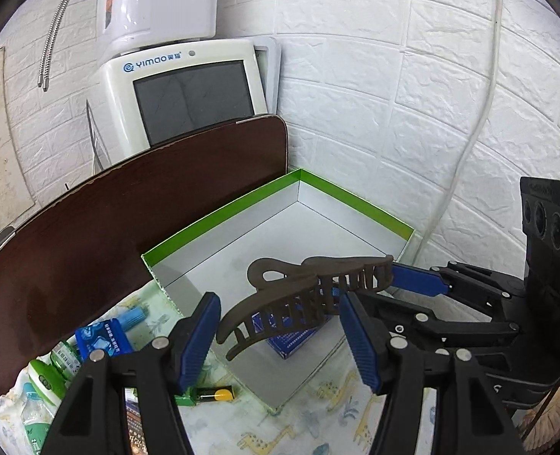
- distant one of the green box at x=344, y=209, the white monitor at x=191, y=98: the green box
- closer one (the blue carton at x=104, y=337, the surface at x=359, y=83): the blue carton at x=104, y=337
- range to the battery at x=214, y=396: 17.1 centimetres
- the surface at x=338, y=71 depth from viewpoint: 24.7 centimetres
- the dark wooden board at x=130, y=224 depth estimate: 20.7 centimetres
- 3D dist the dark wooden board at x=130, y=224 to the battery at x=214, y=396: 18.9 centimetres
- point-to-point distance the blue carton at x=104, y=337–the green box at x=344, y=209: 35.5 centimetres
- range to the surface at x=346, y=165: 31.4 centimetres
